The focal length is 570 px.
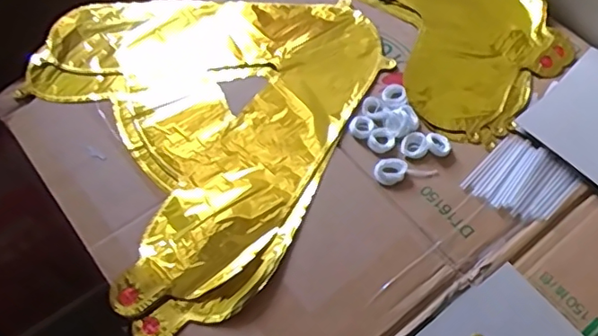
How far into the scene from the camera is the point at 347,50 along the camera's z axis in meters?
0.666

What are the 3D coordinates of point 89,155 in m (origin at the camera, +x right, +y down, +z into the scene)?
(-0.217, -0.012, 0.605)

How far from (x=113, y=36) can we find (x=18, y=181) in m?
0.495

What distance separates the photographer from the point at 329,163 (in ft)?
1.892

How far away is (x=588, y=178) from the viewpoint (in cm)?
55.7

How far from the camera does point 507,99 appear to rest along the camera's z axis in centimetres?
61.5

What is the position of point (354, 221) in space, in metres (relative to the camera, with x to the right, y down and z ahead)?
(0.052, 0.050, 0.536)

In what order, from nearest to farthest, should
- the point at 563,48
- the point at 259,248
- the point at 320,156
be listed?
the point at 259,248 → the point at 320,156 → the point at 563,48

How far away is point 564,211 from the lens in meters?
0.539

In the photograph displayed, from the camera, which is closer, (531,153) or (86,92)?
(531,153)

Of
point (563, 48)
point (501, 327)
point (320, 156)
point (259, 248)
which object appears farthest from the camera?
point (563, 48)

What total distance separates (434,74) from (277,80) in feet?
0.574

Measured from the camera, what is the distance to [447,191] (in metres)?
0.558

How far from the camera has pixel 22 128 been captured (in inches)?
24.96

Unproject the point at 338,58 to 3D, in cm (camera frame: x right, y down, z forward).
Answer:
(4.5, -12.5, 65.7)

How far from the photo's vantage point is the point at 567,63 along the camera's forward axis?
25.33 inches

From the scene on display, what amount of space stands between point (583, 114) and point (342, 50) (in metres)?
0.273

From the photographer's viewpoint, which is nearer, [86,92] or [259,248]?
[259,248]

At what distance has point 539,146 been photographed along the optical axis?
0.577m

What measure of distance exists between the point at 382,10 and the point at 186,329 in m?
0.447

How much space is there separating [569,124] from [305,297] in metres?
0.333

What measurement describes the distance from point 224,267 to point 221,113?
18.2 cm

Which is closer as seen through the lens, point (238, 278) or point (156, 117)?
point (238, 278)
